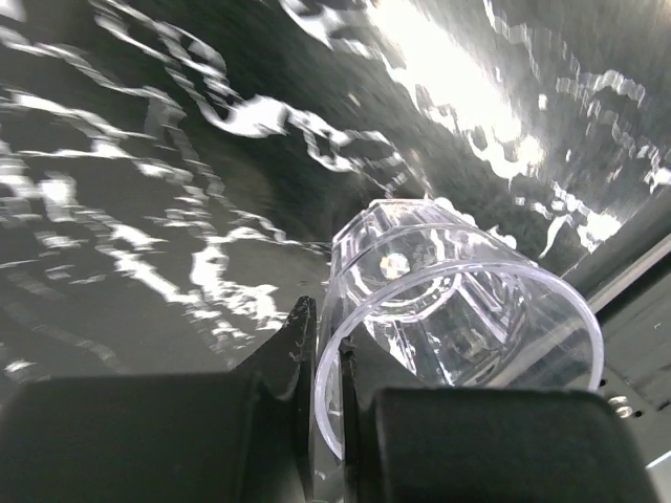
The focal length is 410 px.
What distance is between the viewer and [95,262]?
0.208 metres

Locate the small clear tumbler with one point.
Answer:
[461, 304]

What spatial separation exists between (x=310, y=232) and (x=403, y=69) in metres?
0.086

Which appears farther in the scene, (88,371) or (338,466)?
(338,466)

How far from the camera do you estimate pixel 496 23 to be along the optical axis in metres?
0.170

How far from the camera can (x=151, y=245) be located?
0.674ft

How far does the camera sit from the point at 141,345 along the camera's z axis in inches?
9.04

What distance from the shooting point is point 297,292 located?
21.9cm

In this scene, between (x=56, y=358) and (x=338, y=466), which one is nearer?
(x=56, y=358)

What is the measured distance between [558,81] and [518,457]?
0.196 meters

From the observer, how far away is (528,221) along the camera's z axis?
0.207 meters

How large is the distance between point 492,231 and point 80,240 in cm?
20.8

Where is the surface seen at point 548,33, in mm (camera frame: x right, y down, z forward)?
(90, -95, 172)

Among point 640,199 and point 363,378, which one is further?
point 640,199

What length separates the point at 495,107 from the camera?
0.184 metres

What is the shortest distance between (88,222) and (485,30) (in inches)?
7.99

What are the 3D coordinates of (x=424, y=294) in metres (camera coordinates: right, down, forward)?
(0.041, 0.019, 0.192)

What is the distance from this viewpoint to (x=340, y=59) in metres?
0.173
